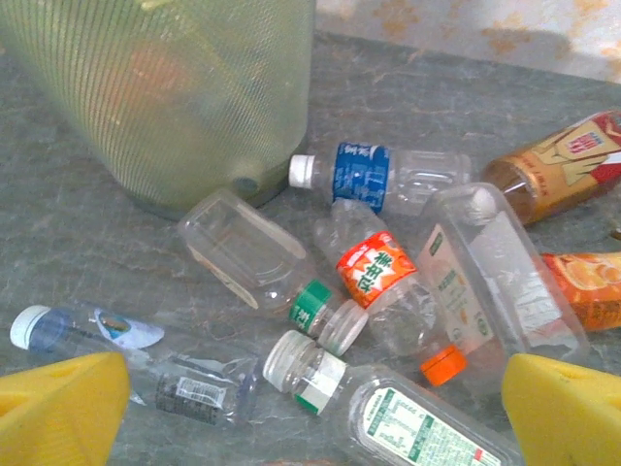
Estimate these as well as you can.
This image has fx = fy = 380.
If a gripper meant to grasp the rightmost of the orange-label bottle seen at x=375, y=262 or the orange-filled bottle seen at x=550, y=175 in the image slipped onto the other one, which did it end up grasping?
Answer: the orange-label bottle
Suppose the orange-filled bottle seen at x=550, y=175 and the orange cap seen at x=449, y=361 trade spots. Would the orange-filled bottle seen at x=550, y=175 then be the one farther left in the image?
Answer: yes
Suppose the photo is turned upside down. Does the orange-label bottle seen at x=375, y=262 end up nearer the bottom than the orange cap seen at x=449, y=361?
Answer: yes
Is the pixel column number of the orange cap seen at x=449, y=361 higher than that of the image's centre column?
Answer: yes
